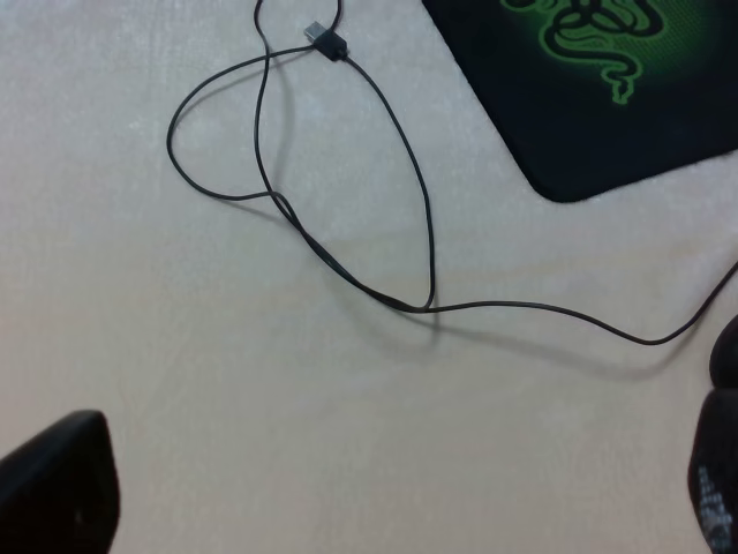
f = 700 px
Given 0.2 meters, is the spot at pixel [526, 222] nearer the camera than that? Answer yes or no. no
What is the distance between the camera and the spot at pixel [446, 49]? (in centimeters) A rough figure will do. 47 centimeters
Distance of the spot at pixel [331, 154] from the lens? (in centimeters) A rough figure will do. 43 centimeters
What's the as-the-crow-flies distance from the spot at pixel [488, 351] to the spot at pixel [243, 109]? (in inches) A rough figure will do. 9 inches
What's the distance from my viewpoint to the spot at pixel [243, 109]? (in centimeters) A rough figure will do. 44 centimeters
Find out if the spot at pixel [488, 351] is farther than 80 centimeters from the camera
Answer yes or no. no
